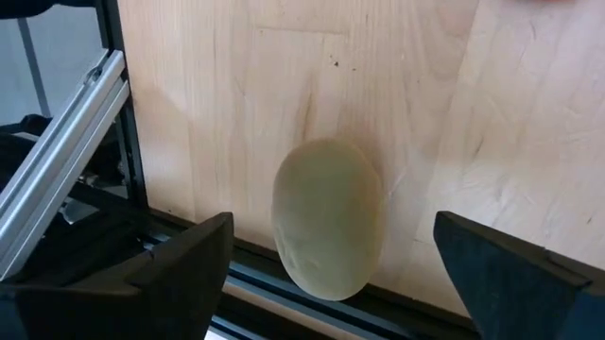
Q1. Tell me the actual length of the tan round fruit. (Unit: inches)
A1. Estimated 2.9 inches.

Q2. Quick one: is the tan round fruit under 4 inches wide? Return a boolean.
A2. true

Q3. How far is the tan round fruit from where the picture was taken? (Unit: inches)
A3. It's roughly 4.9 inches from the lens.

